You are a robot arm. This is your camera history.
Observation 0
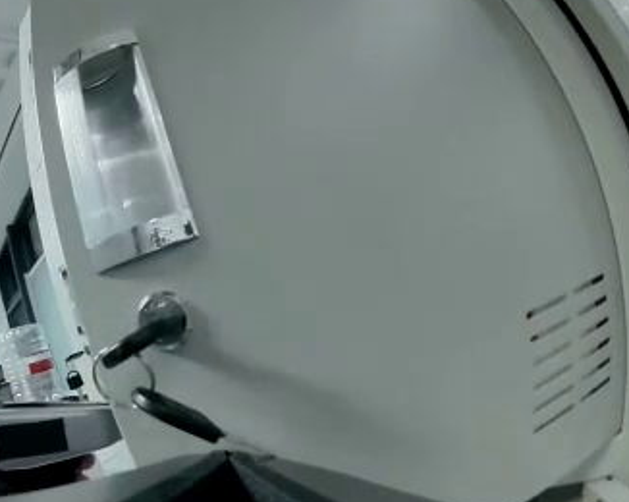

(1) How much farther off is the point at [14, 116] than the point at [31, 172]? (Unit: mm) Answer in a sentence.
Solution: From the camera, the point at [14, 116] is more distant than the point at [31, 172] by 889 millimeters.
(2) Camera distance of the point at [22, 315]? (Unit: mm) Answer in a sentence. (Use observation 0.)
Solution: The point at [22, 315] sits 1986 millimeters from the camera.
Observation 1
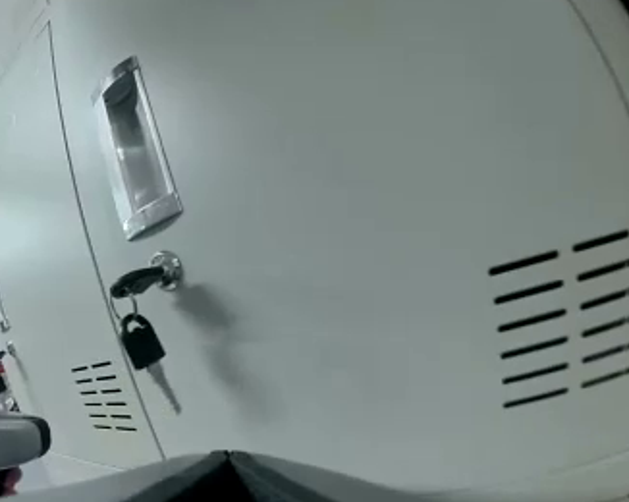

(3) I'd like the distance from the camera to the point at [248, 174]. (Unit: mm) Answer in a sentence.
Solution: From where the picture was taken, the point at [248, 174] is about 128 millimeters away.
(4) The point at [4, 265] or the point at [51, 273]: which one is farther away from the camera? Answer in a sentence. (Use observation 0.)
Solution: Seen from the camera, of the point at [4, 265] and the point at [51, 273] the further one is the point at [4, 265].
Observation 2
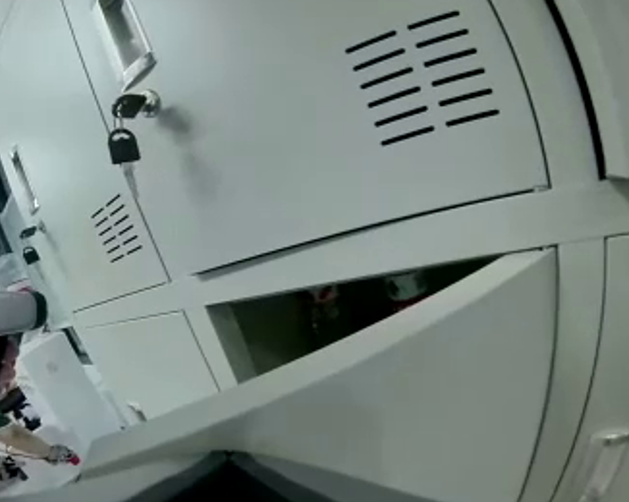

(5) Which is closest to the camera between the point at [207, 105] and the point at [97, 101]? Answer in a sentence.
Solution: For the point at [207, 105] versus the point at [97, 101], closer to the camera is the point at [207, 105].
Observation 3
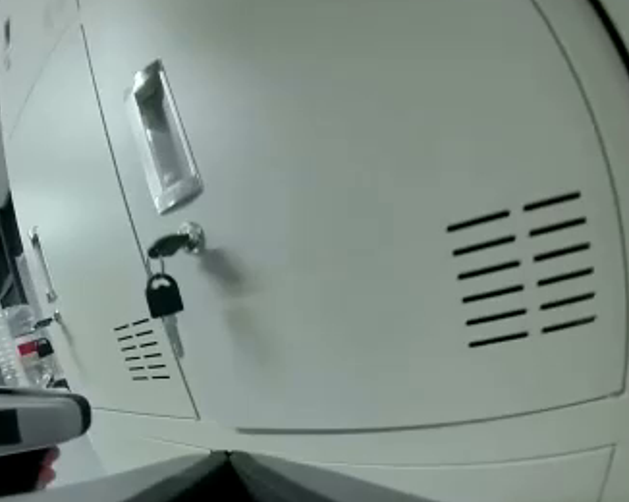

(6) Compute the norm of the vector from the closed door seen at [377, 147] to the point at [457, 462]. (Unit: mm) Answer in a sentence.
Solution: The point at [457, 462] lies at a distance from the closed door seen at [377, 147] of about 174 millimeters.
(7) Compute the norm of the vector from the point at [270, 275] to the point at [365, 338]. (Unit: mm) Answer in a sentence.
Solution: The distance from the point at [270, 275] to the point at [365, 338] is 63 millimeters.
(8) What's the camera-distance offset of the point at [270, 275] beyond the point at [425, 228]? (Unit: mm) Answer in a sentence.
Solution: How much farther the point at [270, 275] is than the point at [425, 228] from the camera: 25 millimeters.
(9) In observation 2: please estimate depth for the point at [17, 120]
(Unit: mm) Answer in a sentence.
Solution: The z-distance from the camera to the point at [17, 120] is 262 millimeters.
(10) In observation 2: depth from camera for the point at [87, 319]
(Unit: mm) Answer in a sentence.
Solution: The distance between the lens and the point at [87, 319] is 329 millimeters.
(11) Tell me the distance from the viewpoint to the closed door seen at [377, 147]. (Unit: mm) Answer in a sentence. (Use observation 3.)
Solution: The estimated depth of the closed door seen at [377, 147] from the camera is 145 millimeters.
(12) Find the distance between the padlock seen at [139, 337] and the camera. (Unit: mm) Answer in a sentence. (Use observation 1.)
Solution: The distance from the camera to the padlock seen at [139, 337] comes out to 110 millimeters.
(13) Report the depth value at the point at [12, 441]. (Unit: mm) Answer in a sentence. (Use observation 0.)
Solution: The point at [12, 441] appears at a camera distance of 76 millimeters.
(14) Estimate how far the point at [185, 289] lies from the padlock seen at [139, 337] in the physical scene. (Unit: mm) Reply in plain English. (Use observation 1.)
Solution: Straight-line distance, the padlock seen at [139, 337] to the point at [185, 289]: 35 millimeters.
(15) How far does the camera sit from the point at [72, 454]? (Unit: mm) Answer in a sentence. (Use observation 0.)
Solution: The depth of the point at [72, 454] is 96 millimeters.
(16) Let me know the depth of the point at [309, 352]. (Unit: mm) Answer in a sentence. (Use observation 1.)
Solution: The camera sees the point at [309, 352] at a depth of 124 millimeters.
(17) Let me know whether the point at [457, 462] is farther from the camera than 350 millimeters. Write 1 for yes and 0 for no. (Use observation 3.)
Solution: 0
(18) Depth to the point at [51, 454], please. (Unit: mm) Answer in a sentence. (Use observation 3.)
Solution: The range from the camera to the point at [51, 454] is 102 millimeters.
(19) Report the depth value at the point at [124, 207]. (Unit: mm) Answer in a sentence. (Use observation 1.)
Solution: The z-distance from the camera to the point at [124, 207] is 143 millimeters.
